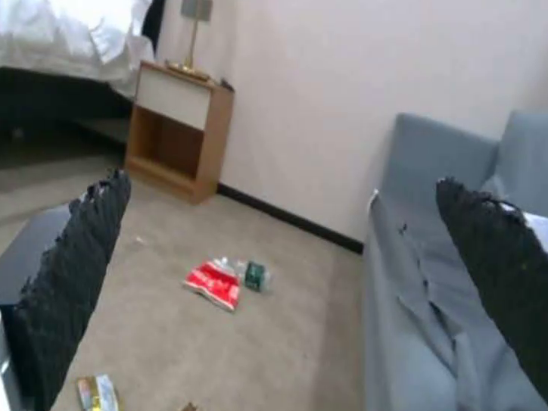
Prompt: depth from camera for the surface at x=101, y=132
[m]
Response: 2.20 m

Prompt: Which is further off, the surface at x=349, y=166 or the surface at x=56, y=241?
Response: The surface at x=349, y=166

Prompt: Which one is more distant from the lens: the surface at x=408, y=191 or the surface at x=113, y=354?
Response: The surface at x=408, y=191

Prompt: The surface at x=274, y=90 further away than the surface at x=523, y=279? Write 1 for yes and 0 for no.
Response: 1

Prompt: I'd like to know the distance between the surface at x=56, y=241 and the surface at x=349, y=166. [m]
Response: 1.91 m

